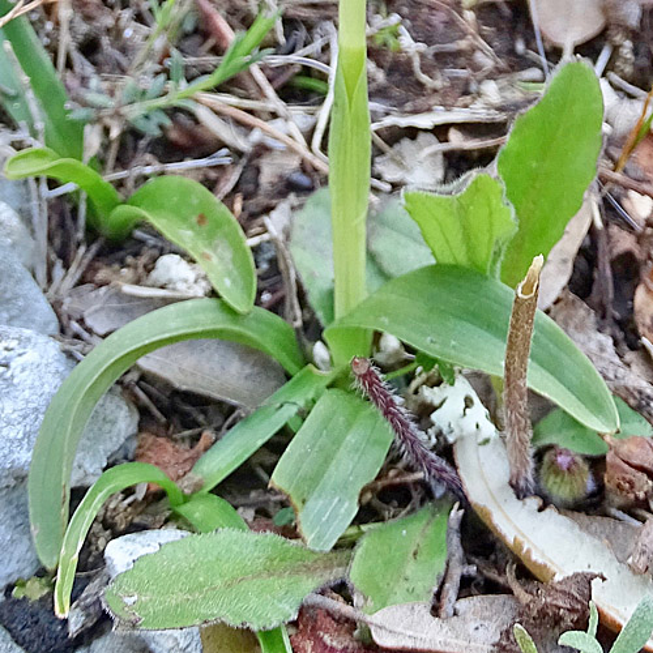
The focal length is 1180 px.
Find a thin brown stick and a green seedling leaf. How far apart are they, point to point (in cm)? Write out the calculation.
Thin brown stick: pixel (519, 383), depth ~ 19.6 cm
Green seedling leaf: pixel (479, 336), depth ~ 20.8 cm
Offset in the image plane ~ 0.9 cm
Depth offset = 20.8 - 19.6 = 1.2 cm
Distance = sqrt(offset in the image plane**2 + depth offset**2) = sqrt(0.9**2 + 1.2**2) = 1.5 cm
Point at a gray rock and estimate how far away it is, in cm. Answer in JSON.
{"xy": [136, 547], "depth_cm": 20.6}
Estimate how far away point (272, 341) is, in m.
0.234
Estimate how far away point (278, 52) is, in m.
0.286
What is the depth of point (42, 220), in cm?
25.3
